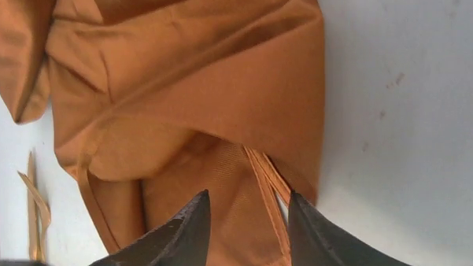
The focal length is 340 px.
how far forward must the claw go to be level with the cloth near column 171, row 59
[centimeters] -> Approx. 11 centimeters.
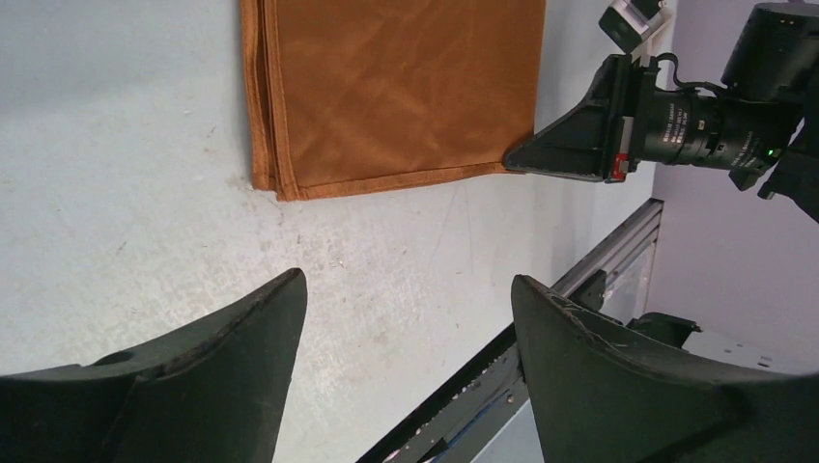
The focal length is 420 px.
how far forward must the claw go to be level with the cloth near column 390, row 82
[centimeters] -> Approx. 17 centimeters.
